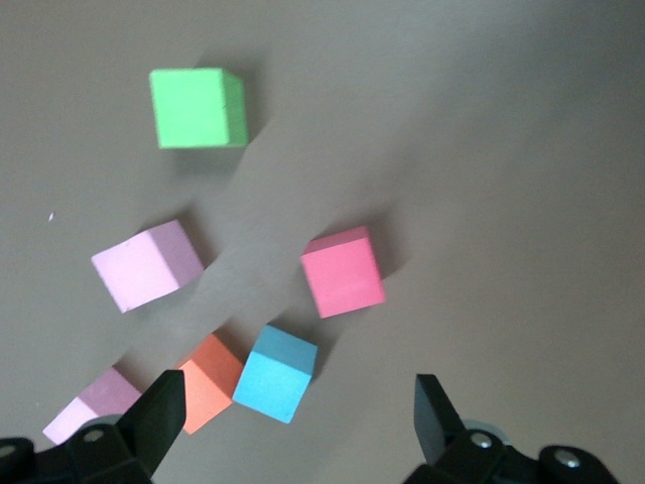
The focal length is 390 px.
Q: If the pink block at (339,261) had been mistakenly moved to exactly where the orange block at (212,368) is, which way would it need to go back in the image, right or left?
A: right
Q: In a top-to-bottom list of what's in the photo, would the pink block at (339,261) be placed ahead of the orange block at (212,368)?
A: yes
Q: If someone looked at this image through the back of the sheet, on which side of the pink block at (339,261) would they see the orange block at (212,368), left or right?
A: right
